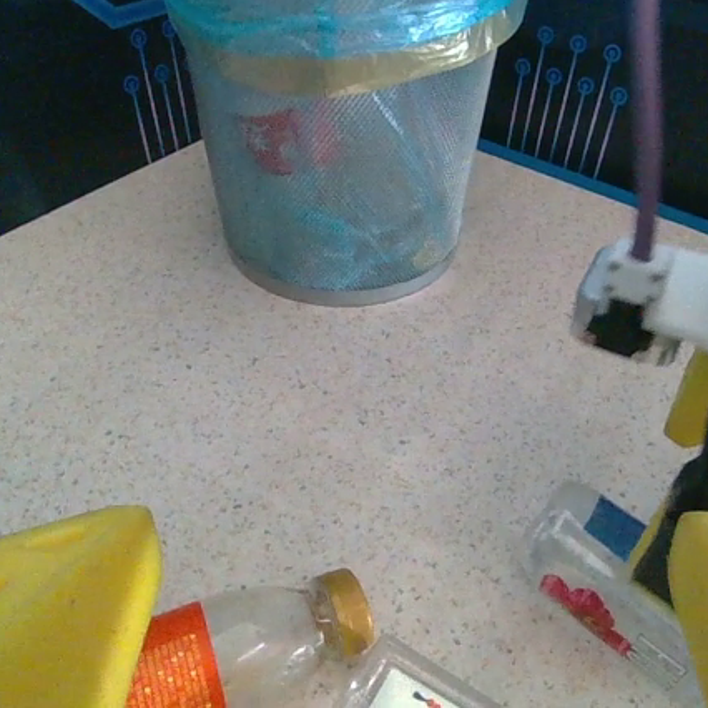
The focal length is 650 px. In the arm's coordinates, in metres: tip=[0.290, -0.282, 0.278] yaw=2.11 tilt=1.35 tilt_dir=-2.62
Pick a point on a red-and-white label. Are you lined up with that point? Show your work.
Red-and-white label: at (177, 673)
Going straight down, the gripper lands: below the image
Offset right in the image: about -0.084 m
Offset up in the image: about 0.057 m
Image right, in the arm's axes = (cos(yaw), sin(yaw)) = (cos(2.11), sin(2.11)) = (-0.513, 0.858)
Image up, in the arm's axes = (-sin(yaw), cos(yaw)) = (-0.858, -0.513)
Move = offset right * image right + offset up * image up = -0.084 * (-0.513, 0.858) + 0.057 * (-0.858, -0.513) = (-0.006, -0.101) m
Goal = tip + move = (0.290, -0.282) + (-0.006, -0.101) = (0.284, -0.383) m
Distance to move = sqrt((-0.006)^2 + (-0.101)^2) = 0.101 m
Lined up (within 0.02 m)? 0.101 >= 0.02, so no
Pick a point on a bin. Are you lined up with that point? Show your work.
Bin: at (343, 34)
Going straight down, the gripper lands: below the image
Offset right in the image: about -0.041 m
Offset up in the image: about 0.327 m
Image right, in the arm's axes = (cos(yaw), sin(yaw)) = (cos(2.11), sin(2.11)) = (-0.513, 0.858)
Image up, in the arm's axes = (-sin(yaw), cos(yaw)) = (-0.858, -0.513)
Move = offset right * image right + offset up * image up = -0.041 * (-0.513, 0.858) + 0.327 * (-0.858, -0.513) = (-0.260, -0.203) m
Goal = tip + move = (0.290, -0.282) + (-0.260, -0.203) = (0.030, -0.485) m
Distance to move = sqrt((-0.260)^2 + (-0.203)^2) = 0.330 m
Lined up (within 0.02 m)? 0.330 >= 0.02, so no
